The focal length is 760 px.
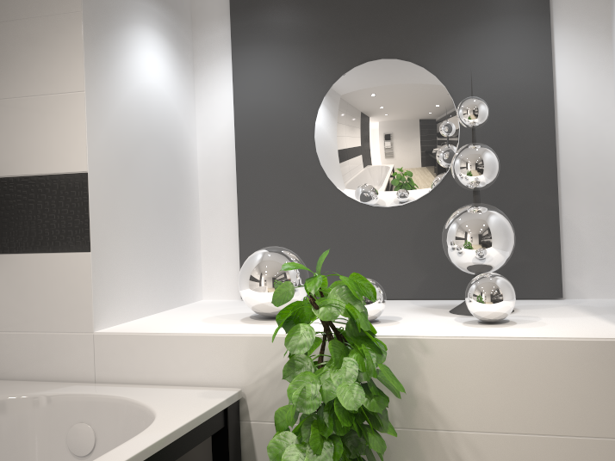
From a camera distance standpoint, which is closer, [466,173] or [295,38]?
[466,173]

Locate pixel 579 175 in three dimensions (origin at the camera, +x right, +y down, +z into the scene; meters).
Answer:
(1.06, -0.22, 2.95)

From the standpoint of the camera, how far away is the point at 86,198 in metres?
2.67

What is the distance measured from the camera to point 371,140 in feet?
10.3

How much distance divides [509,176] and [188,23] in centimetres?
157

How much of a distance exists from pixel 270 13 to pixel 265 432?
1.79m

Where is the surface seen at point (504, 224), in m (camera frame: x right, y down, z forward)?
(0.69, -0.02, 2.66)

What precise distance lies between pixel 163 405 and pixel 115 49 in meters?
1.34

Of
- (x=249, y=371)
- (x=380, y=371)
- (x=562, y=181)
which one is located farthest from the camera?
(x=562, y=181)

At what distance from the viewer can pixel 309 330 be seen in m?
2.06

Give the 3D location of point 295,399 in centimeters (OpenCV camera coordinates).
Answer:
(-3, 45, 204)

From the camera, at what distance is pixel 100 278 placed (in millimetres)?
2729

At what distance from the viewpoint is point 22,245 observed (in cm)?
276

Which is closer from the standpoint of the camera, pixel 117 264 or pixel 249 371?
pixel 249 371

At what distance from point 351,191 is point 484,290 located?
93cm

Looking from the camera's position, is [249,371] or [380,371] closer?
[380,371]

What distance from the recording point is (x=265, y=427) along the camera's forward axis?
2.50 meters

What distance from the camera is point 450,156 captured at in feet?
10.1

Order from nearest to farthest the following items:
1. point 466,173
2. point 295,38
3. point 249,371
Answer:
1. point 249,371
2. point 466,173
3. point 295,38

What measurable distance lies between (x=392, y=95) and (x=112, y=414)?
5.31ft

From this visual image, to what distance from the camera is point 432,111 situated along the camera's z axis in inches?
121

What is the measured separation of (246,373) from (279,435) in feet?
1.27

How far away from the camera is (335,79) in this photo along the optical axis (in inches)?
127
